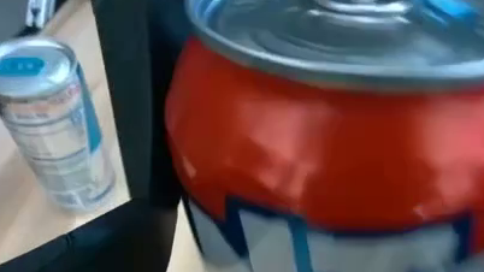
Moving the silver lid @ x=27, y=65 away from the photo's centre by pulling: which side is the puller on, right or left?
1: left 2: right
1
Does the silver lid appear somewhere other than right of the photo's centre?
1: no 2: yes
2
